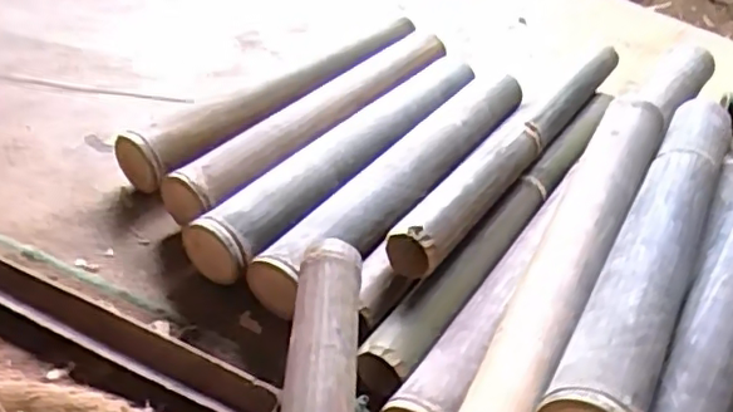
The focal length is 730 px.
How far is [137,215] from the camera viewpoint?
86.4 cm

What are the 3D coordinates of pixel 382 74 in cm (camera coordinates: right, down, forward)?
(2.4, -20.2, 111.9)

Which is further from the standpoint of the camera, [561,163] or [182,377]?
[561,163]

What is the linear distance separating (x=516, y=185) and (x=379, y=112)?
0.22 meters

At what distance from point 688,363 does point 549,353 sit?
109 millimetres

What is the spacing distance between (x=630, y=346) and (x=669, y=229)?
0.569ft

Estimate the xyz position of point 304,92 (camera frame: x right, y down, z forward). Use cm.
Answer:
(-8.7, -15.8, 101.2)

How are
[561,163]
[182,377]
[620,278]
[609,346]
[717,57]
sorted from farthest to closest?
[717,57], [561,163], [182,377], [620,278], [609,346]

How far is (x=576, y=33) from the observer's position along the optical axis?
4.582 feet

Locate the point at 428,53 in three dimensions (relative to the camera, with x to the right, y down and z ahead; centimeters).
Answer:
(10.1, -24.7, 117.7)

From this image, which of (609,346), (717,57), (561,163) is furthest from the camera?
(717,57)

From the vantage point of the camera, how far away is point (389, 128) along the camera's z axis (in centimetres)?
97.2

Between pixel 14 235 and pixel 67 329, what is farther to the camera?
pixel 14 235

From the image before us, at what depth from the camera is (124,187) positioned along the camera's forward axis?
2.964 feet

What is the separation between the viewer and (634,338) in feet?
1.81

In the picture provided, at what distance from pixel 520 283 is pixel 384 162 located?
0.900ft

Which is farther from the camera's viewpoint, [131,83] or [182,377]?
[131,83]

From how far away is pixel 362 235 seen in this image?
797 millimetres

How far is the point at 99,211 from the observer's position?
0.87 metres

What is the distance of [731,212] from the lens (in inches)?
29.01

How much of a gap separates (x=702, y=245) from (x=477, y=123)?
1.288 ft

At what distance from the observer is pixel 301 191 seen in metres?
0.82

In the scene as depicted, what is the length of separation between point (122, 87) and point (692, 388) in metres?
0.88
